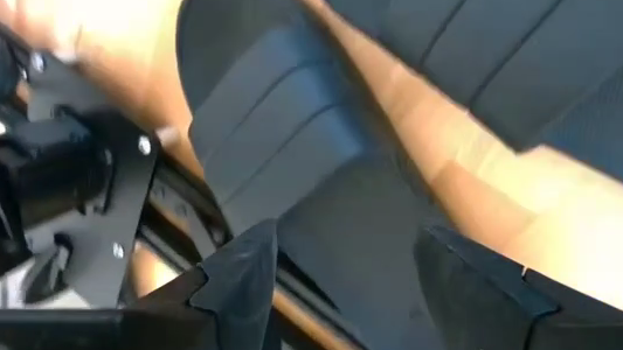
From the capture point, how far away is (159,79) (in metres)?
0.251

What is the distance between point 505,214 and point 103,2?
28.1cm

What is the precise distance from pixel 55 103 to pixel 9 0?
4.01 inches

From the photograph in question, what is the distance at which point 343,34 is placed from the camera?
19.2 centimetres

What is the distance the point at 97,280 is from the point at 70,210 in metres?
0.103

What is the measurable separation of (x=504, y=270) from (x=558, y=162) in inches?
5.05

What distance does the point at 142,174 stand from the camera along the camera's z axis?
255 mm

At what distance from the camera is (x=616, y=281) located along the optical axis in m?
0.182

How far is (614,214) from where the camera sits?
0.566ft

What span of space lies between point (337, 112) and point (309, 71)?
0.86 inches

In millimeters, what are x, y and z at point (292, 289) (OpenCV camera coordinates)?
(-13, 76, 250)

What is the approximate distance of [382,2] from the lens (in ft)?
0.527

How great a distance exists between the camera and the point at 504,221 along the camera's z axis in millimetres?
193

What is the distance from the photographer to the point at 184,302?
0.063 metres

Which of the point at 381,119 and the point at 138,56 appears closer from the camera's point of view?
the point at 381,119

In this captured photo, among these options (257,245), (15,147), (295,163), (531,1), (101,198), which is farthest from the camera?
(101,198)

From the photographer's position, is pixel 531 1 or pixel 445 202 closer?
pixel 531 1

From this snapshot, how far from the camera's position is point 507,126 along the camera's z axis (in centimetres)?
13.6

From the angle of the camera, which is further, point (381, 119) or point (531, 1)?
point (381, 119)

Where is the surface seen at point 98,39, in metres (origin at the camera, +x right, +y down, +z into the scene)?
(-0.152, -0.097, 0.262)

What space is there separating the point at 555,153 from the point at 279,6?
5.65 inches

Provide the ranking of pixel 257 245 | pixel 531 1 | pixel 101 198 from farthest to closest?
pixel 101 198, pixel 531 1, pixel 257 245

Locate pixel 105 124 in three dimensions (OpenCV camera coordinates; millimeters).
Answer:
(-142, -35, 253)
